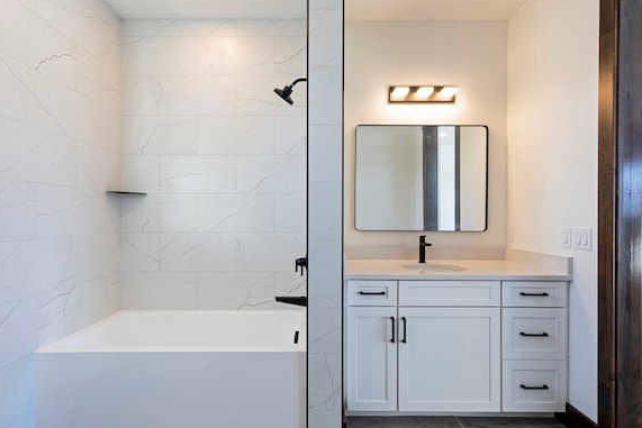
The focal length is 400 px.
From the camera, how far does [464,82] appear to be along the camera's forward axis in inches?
114

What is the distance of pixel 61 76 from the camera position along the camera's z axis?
7.30ft

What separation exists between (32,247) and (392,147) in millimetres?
2242

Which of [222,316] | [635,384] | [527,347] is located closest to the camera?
[635,384]

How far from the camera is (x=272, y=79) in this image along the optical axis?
283 cm

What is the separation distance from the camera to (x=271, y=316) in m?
2.82

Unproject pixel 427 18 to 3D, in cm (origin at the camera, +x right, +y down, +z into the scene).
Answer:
(77, -141, 285)

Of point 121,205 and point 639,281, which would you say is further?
point 121,205

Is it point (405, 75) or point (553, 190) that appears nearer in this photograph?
point (553, 190)

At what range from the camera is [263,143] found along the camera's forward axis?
2833mm

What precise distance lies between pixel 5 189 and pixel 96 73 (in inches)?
42.2

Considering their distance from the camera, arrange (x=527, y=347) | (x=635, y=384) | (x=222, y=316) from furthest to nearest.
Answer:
1. (x=222, y=316)
2. (x=527, y=347)
3. (x=635, y=384)

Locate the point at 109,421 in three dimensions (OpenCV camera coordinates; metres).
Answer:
(-1.05, 1.03, 1.99)

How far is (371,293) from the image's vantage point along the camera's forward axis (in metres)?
2.25

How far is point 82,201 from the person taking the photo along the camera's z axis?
2.42m

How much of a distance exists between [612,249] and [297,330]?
1.76m

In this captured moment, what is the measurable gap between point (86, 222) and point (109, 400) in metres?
1.06

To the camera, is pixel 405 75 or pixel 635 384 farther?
pixel 405 75

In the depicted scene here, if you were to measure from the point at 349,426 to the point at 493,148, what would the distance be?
2116 millimetres

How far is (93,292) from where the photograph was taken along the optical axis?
2.54 m

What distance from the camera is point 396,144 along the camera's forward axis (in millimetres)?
2880

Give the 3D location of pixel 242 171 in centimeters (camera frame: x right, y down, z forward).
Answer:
(-56, -30, 284)

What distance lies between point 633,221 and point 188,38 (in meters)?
2.88
